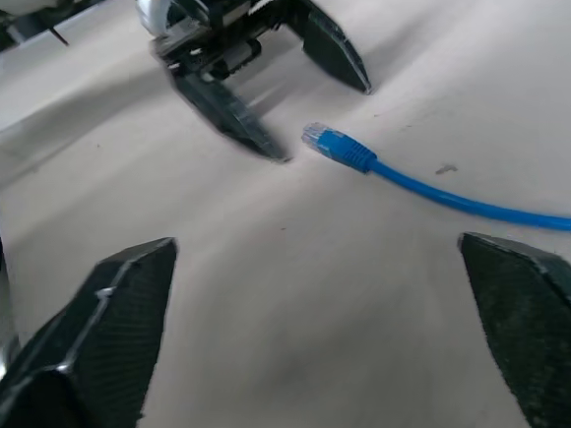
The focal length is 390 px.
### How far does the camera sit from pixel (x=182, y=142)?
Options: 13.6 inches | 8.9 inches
8.9 inches

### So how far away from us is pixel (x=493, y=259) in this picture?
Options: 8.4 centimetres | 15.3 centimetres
8.4 centimetres

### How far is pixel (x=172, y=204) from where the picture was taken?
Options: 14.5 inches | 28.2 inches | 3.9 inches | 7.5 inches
7.5 inches

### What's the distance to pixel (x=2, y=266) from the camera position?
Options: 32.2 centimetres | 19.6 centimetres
19.6 centimetres

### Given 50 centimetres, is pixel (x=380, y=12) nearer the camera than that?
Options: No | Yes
Yes

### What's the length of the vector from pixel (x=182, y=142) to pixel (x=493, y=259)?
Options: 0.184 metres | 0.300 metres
0.184 metres

